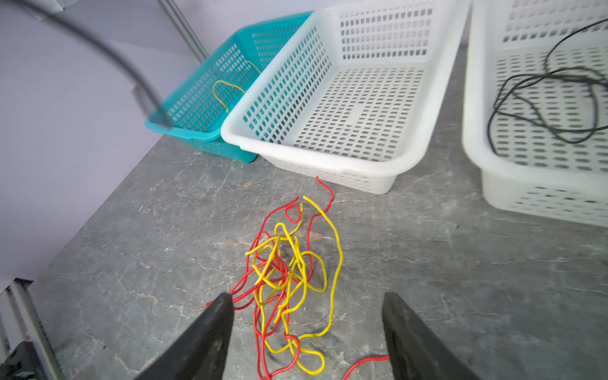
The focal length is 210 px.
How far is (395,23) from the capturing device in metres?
0.379

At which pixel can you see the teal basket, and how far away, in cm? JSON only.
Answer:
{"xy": [193, 134], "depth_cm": 33.4}

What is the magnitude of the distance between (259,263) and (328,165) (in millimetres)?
171

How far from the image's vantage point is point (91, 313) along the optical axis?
35.1cm

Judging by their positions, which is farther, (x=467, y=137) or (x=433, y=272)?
(x=433, y=272)

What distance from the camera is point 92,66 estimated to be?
52.3cm

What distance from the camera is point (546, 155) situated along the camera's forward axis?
23.5 cm

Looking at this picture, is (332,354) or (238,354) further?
(238,354)

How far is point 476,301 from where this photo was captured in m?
0.197

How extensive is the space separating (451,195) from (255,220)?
10.58 inches

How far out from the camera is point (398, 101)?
0.357m

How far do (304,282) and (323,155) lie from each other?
13.7 cm

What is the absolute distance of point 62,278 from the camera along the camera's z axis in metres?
0.429

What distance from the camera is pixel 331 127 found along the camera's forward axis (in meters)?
0.379

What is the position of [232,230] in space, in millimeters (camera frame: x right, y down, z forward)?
(-120, 72, 341)

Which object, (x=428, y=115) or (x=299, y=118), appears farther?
(x=299, y=118)

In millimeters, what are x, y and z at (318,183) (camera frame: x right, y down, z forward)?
(18, 1, 333)

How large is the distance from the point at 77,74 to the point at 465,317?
32.81 inches
